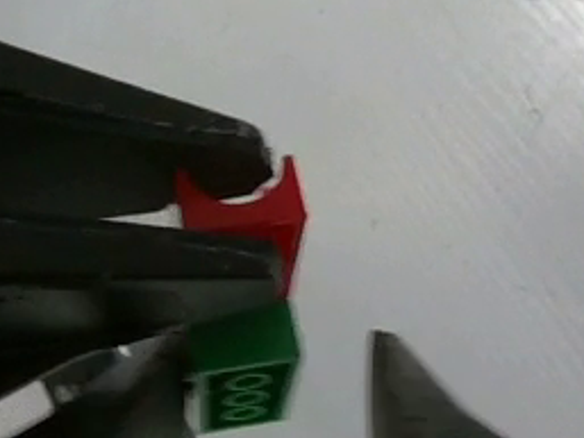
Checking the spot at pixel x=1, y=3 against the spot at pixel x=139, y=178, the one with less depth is the spot at pixel x=139, y=178.
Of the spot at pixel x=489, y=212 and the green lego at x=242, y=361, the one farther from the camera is the spot at pixel x=489, y=212.
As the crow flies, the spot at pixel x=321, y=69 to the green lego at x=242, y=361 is 222 mm.
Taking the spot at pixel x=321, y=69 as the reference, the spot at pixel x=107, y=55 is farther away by 111 mm.
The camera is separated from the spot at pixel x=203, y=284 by 103 mm.
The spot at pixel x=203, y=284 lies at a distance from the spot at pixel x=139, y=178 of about 19 mm.
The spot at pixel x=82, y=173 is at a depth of 111 mm.
